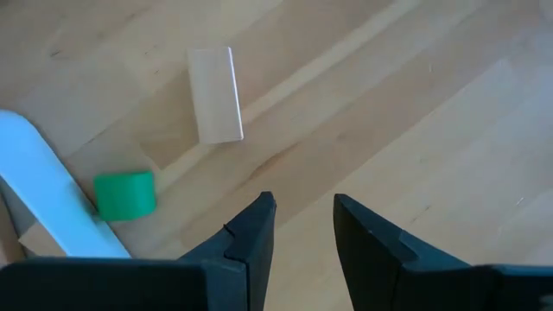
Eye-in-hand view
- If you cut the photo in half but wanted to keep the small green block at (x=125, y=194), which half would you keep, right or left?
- Left.
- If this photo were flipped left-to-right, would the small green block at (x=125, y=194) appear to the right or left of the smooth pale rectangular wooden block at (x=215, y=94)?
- Right.
